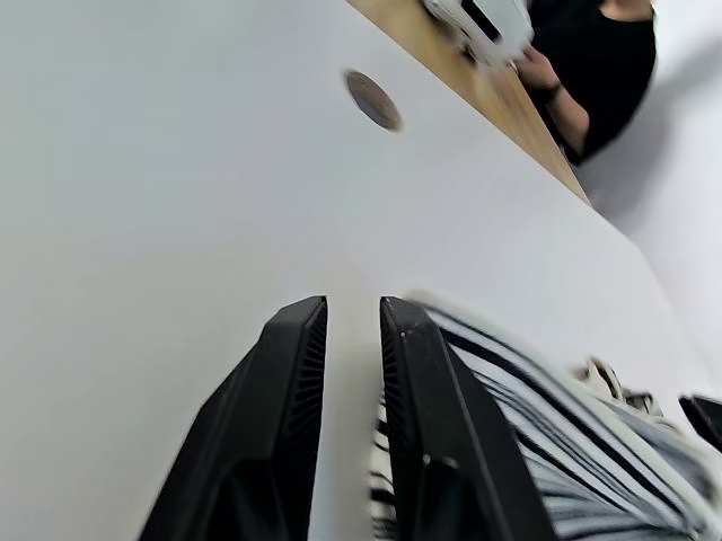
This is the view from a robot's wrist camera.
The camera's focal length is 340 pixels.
| farther of the surface at (442, 38) and the surface at (592, 365) | The surface at (442, 38). |
| estimated 3D distance, the surface at (450, 352) to the surface at (298, 308) | 40 millimetres. |
| dist the surface at (308, 312) to the surface at (390, 303) | 21 millimetres. |
